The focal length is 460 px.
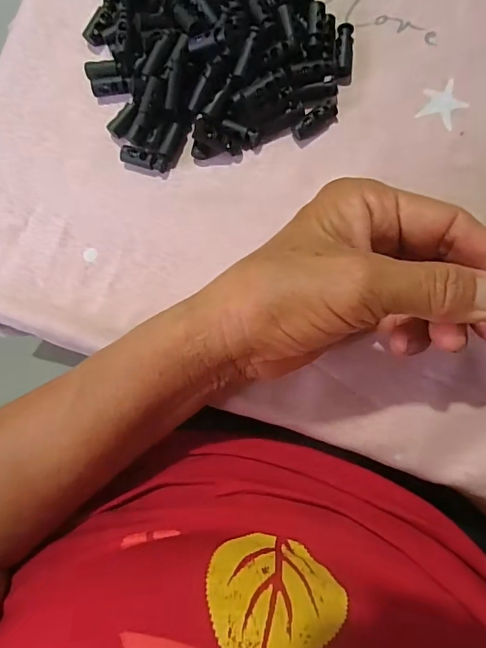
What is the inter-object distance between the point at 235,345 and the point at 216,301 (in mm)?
19

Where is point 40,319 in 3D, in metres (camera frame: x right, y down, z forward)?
(-0.111, -0.002, 0.250)

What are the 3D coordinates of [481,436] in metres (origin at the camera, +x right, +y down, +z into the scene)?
(0.118, 0.056, 0.227)

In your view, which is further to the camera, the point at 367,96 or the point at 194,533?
the point at 367,96

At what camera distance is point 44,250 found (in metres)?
0.25

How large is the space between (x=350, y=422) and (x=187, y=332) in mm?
101

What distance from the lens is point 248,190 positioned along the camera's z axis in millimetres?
244

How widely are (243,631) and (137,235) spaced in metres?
0.19

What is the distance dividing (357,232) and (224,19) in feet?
0.45

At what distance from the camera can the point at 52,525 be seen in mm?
234

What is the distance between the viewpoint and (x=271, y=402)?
23.9cm

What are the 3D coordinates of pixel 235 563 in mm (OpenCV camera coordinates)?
(-3, 88, 167)

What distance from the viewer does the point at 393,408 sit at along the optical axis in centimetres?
23.1

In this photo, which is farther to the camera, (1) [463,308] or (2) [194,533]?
(2) [194,533]

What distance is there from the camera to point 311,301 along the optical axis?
16.5cm

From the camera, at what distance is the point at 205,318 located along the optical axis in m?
0.18

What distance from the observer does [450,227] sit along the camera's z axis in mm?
182

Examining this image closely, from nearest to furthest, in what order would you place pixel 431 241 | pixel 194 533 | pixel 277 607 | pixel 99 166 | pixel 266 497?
pixel 277 607 < pixel 431 241 < pixel 194 533 < pixel 266 497 < pixel 99 166

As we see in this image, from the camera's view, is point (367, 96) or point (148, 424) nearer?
point (148, 424)

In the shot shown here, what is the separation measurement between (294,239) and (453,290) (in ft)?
0.20

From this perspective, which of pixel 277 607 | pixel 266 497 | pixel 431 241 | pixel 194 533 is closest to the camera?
pixel 277 607

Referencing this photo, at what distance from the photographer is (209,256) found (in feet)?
0.80

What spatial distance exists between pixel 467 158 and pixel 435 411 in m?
0.13
